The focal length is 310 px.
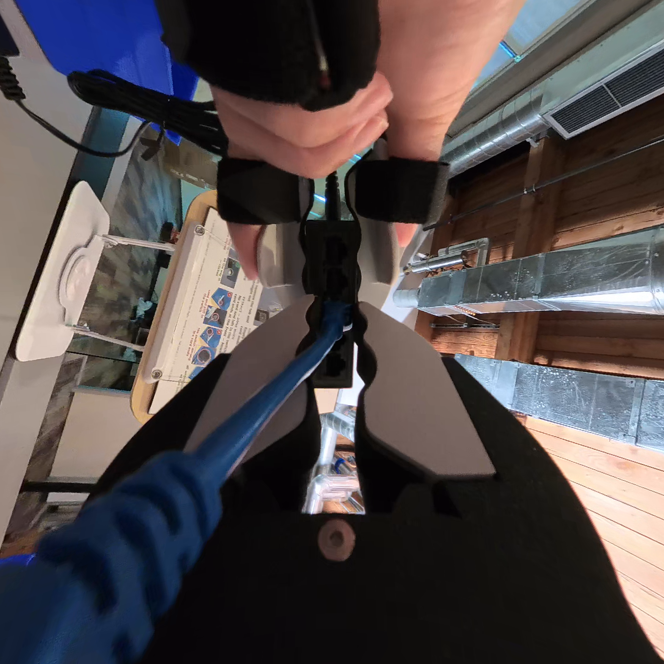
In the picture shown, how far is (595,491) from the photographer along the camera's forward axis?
1986 mm

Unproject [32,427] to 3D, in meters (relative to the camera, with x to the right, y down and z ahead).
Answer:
(-0.430, 0.138, 0.452)

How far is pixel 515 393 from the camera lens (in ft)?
6.465

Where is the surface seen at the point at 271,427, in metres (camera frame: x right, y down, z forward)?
(-0.014, 0.022, 0.071)

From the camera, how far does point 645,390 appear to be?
4.674 feet

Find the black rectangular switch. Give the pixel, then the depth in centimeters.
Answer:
(332,302), 14.3 centimeters

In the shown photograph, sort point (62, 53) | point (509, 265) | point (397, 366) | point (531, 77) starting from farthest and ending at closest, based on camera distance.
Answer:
point (531, 77) → point (509, 265) → point (62, 53) → point (397, 366)

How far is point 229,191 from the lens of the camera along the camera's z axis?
0.109m

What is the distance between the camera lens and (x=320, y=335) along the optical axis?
4.53 inches

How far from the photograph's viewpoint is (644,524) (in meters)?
1.756

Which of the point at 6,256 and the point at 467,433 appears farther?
the point at 6,256

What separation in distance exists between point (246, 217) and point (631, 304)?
2.081 meters

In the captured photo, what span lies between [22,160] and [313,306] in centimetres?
32.4

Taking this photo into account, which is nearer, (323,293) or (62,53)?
(323,293)

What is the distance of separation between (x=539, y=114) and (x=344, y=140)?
300.1cm

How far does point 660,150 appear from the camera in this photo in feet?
6.845

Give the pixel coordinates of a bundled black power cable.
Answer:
[143,105]

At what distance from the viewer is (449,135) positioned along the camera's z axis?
136.34 inches

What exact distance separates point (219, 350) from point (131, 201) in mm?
3986

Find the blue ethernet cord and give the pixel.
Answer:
[266, 405]
